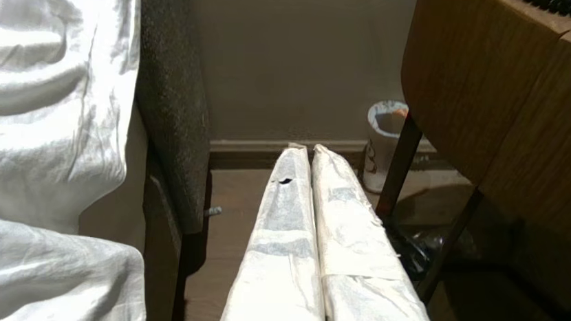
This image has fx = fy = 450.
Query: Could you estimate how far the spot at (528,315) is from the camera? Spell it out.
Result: Seventy-seven centimetres.
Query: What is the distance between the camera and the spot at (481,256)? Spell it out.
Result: Eighty-four centimetres.
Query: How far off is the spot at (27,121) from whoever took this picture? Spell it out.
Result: Twenty-six centimetres.
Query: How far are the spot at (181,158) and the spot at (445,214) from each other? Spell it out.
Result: Fifty-eight centimetres.
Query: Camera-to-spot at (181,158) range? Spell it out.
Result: Sixty centimetres.
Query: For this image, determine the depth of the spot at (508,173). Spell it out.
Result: Thirty-seven centimetres.
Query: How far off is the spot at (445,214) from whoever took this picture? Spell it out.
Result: Ninety-two centimetres.
